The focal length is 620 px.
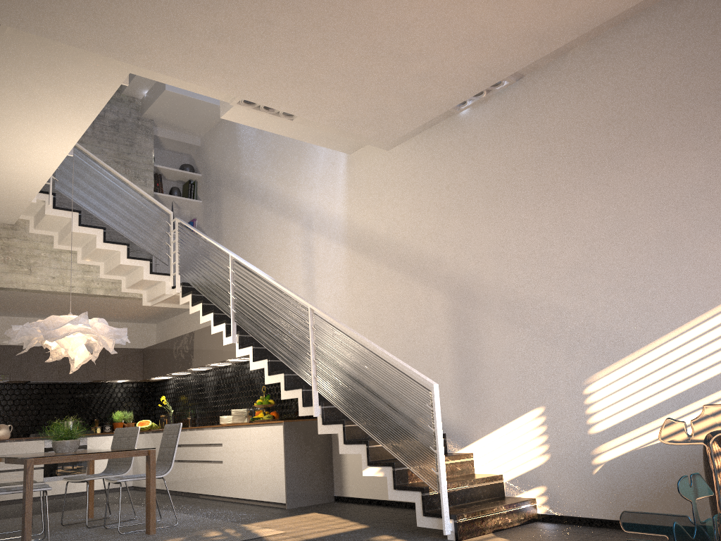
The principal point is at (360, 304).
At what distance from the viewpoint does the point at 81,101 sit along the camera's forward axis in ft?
16.8

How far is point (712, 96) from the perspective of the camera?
3989 mm

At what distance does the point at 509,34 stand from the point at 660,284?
2.01 metres

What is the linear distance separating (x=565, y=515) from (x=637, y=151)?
2.66 m

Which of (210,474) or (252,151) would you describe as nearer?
(210,474)

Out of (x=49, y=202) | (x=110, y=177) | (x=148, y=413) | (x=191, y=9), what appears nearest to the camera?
(x=191, y=9)

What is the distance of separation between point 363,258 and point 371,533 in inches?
116

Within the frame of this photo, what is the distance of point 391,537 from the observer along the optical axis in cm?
446

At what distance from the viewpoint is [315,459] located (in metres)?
6.64

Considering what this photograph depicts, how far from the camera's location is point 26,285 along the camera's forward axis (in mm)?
7881

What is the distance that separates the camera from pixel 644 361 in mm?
4209

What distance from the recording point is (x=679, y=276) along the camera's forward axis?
13.4ft

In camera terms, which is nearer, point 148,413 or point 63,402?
point 63,402

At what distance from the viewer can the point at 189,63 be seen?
447 cm

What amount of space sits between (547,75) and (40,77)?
394 cm

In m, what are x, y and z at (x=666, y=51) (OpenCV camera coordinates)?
(2.08, -1.72, 4.24)

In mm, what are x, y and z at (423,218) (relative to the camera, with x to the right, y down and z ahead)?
(602, -829, 5956)

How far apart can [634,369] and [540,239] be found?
4.09 feet

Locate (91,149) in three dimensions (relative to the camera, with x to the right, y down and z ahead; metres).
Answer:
(-3.77, -2.17, 8.72)

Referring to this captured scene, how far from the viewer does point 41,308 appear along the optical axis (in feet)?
30.0

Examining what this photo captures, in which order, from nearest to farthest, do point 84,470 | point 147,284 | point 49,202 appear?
1. point 49,202
2. point 147,284
3. point 84,470

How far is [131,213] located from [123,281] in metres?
1.13

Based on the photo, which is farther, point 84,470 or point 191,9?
point 84,470
